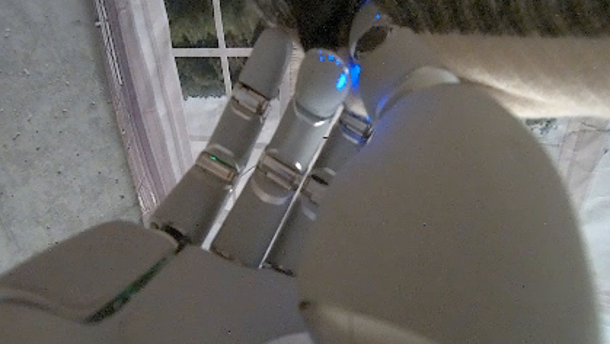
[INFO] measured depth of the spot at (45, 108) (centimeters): 50.3
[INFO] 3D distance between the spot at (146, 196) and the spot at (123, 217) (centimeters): 8.0
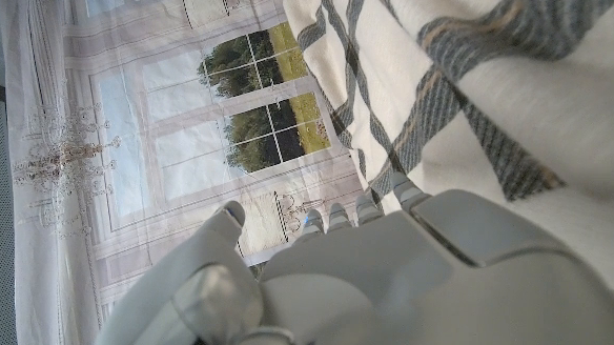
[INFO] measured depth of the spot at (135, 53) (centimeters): 62.4
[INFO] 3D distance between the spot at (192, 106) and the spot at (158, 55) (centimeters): 17.4
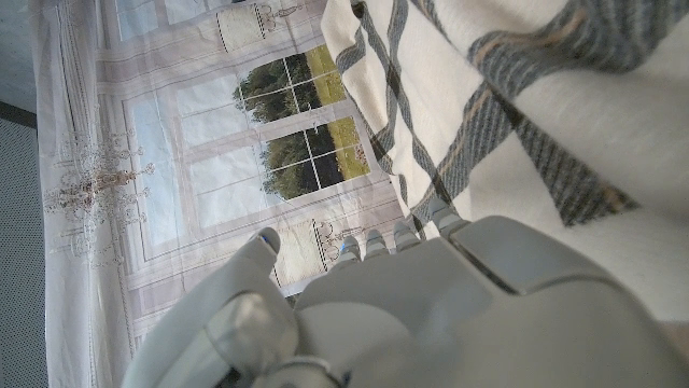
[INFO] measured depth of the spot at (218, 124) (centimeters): 60.0
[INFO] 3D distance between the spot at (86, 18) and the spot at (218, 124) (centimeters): 48.3
